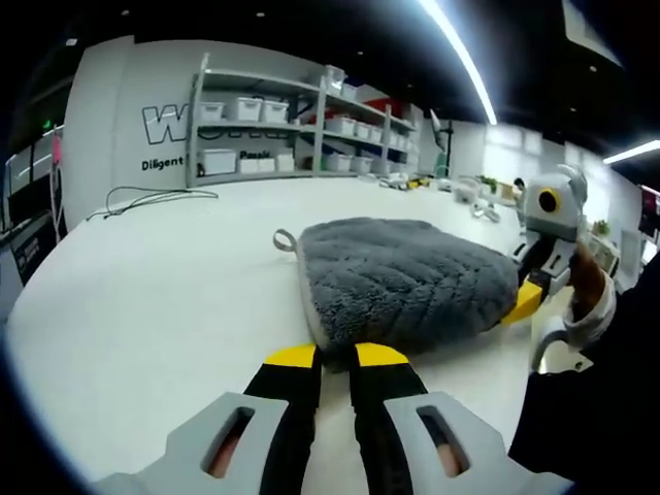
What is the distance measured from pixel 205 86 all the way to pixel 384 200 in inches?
98.14

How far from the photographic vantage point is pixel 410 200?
843 mm

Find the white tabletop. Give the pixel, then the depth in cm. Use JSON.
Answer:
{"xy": [155, 278], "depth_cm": 19.7}

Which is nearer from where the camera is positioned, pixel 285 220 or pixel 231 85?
pixel 285 220

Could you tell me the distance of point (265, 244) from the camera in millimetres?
319

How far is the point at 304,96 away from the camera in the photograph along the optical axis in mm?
2542

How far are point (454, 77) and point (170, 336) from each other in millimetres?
4569

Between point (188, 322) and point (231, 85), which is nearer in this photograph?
point (188, 322)

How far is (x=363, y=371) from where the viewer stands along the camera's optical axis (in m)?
0.08

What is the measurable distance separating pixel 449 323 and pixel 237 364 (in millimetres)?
142

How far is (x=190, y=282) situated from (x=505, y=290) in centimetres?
30.2

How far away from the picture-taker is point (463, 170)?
4.98 m

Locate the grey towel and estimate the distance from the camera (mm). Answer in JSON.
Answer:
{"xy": [402, 284], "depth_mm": 125}

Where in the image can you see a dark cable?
(144, 198)

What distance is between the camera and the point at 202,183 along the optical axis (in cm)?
185.3

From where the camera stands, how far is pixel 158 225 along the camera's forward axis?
37.1 centimetres

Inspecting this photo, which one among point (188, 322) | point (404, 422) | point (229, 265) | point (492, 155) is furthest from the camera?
point (492, 155)

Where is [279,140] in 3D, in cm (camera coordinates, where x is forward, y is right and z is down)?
(282.1, -76.4, -152.0)

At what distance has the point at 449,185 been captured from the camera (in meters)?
1.43

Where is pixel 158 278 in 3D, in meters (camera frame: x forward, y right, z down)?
(0.199, -0.209, 0.038)
